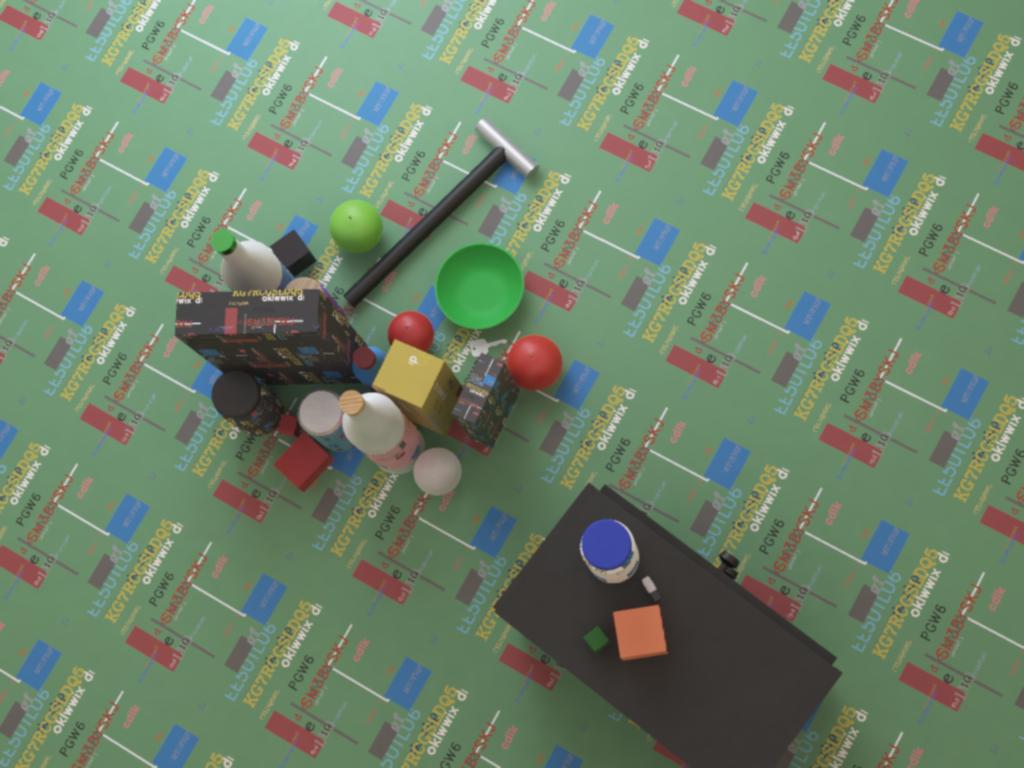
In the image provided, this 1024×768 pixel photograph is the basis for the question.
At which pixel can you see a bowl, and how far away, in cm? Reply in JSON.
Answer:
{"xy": [479, 285], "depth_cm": 224.9}

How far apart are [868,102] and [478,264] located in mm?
611

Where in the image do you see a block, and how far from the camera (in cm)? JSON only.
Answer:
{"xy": [293, 253], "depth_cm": 225.4}

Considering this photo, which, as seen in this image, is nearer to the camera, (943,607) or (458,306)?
(943,607)

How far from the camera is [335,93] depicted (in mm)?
2353

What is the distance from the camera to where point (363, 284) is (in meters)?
2.25

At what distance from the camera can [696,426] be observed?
216.5 cm

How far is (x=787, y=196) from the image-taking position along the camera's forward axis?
7.301 feet

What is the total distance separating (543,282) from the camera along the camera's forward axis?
7.357 ft

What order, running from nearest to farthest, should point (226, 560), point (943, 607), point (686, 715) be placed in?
point (686, 715) < point (943, 607) < point (226, 560)

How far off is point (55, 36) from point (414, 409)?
0.90 meters

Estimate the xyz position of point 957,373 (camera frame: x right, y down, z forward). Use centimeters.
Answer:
(61.4, -1.4, 213.6)

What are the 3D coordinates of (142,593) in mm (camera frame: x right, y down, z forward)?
(-527, 299, 2211)

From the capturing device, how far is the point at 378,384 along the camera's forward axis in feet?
6.70

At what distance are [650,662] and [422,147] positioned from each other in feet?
2.90

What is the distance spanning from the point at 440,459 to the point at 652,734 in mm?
515

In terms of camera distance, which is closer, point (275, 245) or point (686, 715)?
point (686, 715)

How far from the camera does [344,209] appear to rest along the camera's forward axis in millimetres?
2235

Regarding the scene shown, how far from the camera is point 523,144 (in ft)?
7.53
